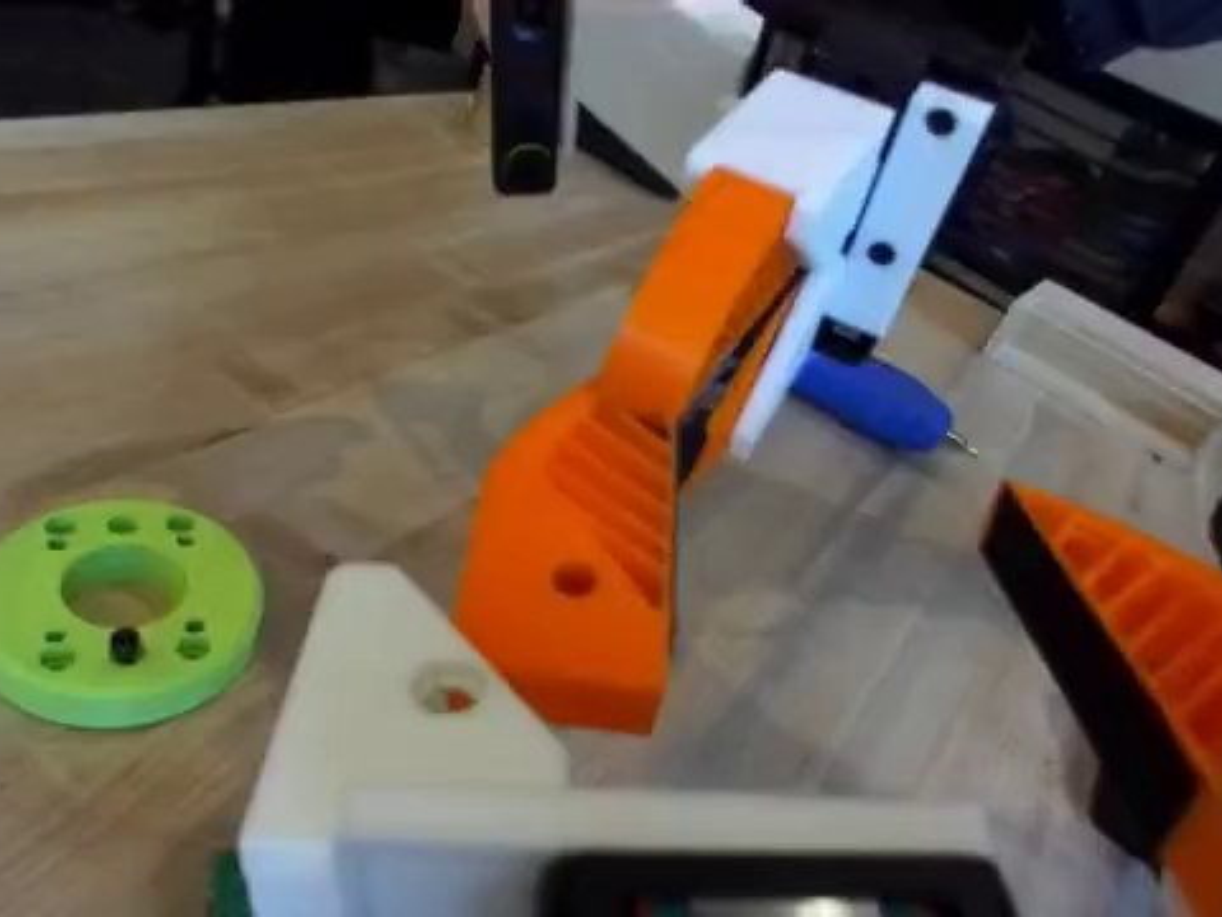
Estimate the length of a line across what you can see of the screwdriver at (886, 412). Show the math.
Actual span: about 4.5 cm
Endpoints: (873, 440), (905, 376)
Span in the image = sqrt((905 - 873)^2 + (440 - 376)^2) = 72 px
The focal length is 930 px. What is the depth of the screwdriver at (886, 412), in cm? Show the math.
Distance = focal length * actual span / span in the image = 930 * 4.5 / 72 = 58.1 cm
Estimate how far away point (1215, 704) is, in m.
0.120
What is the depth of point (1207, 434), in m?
0.760
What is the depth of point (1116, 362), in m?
0.771
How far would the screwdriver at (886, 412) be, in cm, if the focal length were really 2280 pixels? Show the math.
Distance = focal length * actual span / span in the image = 2280 * 4.5 / 72 = 142.5 cm
